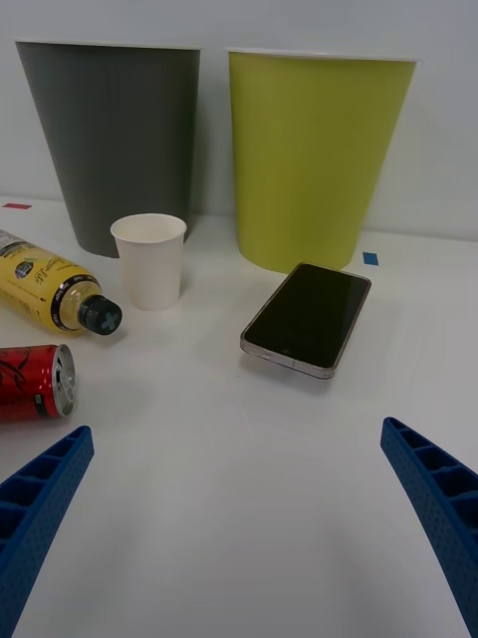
To blur out the white paper cup for privacy, which half of the image should I blur, left or right?
a. left
b. right
a
If a scanner read the photo column by column starting from the left, which would it reach first: the yellow plastic bottle at <52, 291> or the white paper cup?
a. the white paper cup
b. the yellow plastic bottle
b
Hit the yellow plastic bottle at <52, 291> from its right side, as seen in the image: would it move toward the picture's middle?
a. yes
b. no
b
